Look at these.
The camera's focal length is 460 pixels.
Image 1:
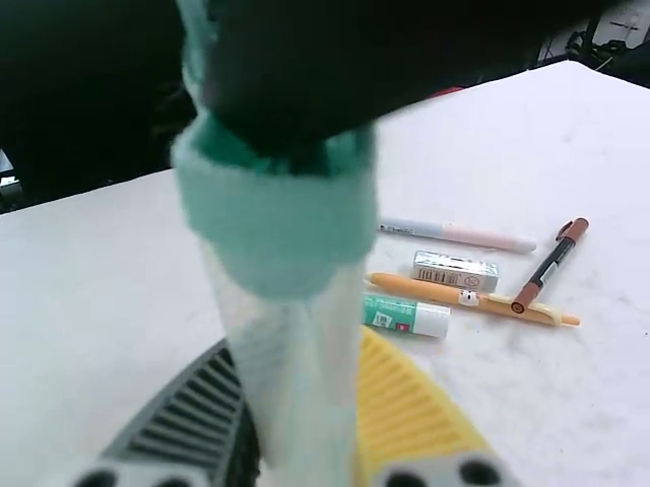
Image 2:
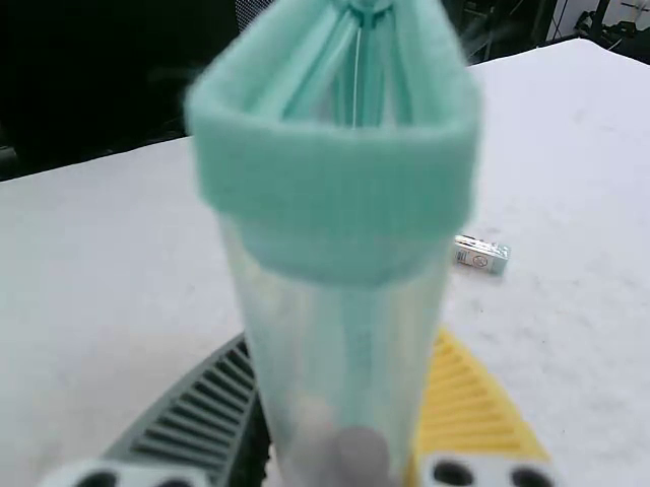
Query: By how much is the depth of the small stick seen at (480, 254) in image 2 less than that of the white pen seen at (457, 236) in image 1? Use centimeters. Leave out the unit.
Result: 5
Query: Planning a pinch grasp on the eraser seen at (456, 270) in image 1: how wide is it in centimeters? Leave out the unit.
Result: 2
